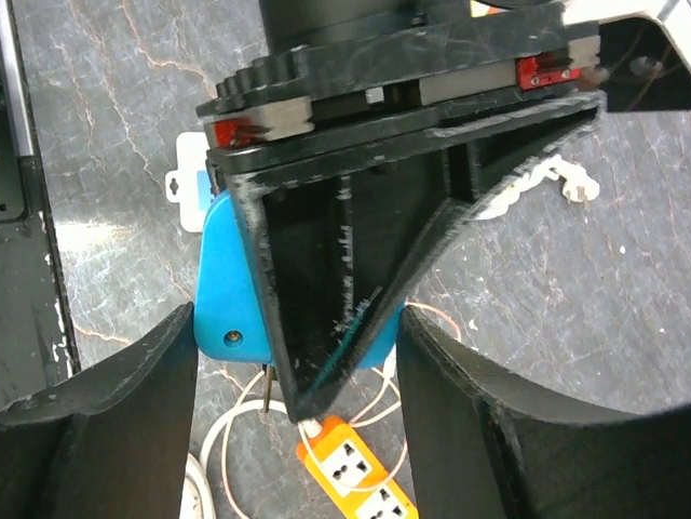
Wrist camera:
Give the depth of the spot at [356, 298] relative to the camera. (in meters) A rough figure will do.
0.13
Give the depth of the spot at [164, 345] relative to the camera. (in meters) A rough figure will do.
0.10
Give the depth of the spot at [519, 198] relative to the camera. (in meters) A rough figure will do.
0.50
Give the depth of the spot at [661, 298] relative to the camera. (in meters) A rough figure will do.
0.54
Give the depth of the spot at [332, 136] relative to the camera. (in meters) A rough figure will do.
0.10
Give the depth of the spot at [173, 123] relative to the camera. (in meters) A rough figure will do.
0.40
